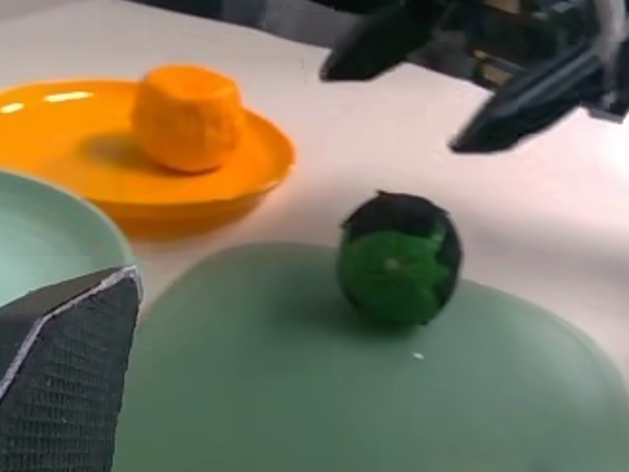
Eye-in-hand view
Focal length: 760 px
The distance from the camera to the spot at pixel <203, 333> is 12.5in.
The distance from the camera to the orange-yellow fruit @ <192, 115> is 17.0in.
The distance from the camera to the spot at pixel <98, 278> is 3.6in.
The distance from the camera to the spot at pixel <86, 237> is 13.5in.
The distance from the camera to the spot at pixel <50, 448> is 2.9in.
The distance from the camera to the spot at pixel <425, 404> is 11.7in.
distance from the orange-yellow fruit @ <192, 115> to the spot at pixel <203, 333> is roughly 6.3in
